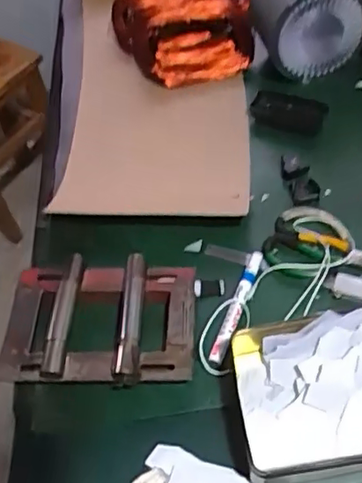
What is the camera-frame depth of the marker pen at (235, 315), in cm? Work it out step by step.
Opposite edges: (259, 251), (213, 363)
Real span across the view ≈ 13.5 cm
Span in pixels = √((259 - 213)² + (363 - 251)²) = 121 px
Focal length ≈ 570 px
Depth = focal length × real span / span in pixels = 570 × 13.5 / 121 = 63.6 cm
